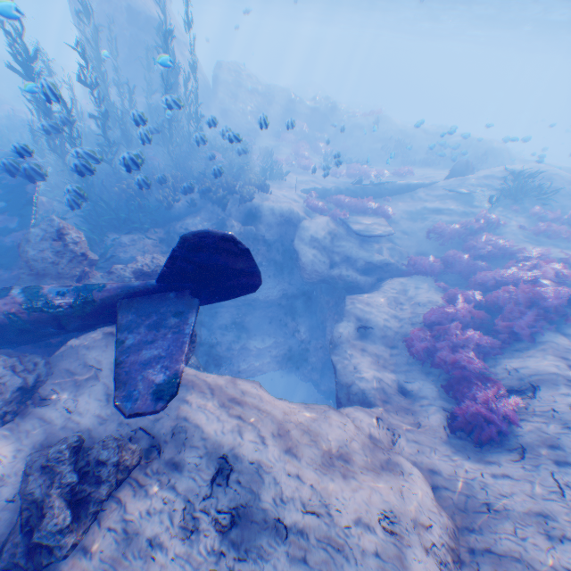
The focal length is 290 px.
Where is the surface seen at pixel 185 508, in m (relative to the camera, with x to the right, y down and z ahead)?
(-1.58, 3.52, 4.49)

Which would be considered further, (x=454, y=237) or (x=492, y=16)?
(x=492, y=16)

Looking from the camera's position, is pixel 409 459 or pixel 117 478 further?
pixel 409 459

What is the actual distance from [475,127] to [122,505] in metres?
83.2

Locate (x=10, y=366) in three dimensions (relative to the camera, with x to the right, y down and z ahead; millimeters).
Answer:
(-5257, 1542, 5453)

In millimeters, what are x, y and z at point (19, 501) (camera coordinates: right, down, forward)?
(-3917, 3182, 4199)

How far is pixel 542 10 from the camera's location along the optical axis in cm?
2623

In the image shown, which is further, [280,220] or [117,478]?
[280,220]

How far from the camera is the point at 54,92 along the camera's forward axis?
7.02 meters

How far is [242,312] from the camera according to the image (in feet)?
49.8

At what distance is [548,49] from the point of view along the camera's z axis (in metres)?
45.1

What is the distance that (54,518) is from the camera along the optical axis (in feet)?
11.6

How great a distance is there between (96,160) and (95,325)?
5439 millimetres

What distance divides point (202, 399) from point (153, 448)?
1.09 meters

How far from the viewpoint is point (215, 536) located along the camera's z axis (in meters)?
4.29

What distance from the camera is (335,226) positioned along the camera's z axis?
14.5 meters

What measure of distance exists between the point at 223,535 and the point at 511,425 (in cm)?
616

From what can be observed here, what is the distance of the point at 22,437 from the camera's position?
16.1 ft

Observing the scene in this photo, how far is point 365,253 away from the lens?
13242 millimetres

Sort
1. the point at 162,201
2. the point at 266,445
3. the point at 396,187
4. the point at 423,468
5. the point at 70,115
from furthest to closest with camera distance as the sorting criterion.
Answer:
1. the point at 396,187
2. the point at 162,201
3. the point at 70,115
4. the point at 423,468
5. the point at 266,445

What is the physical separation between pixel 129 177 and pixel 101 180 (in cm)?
125

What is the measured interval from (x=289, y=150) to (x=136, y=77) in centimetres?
1189

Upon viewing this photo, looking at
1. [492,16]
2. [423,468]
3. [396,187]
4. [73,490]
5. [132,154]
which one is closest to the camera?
[73,490]
